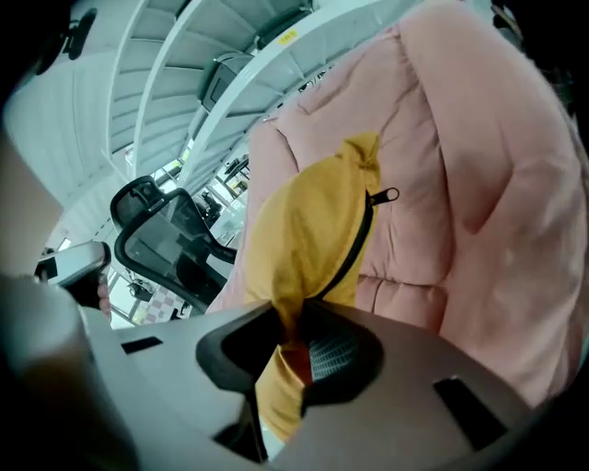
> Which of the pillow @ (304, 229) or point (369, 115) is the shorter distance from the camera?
pillow @ (304, 229)
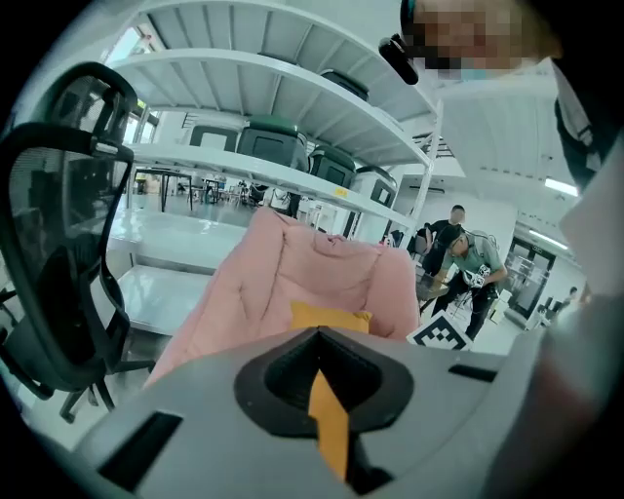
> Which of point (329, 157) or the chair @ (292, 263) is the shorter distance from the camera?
chair @ (292, 263)
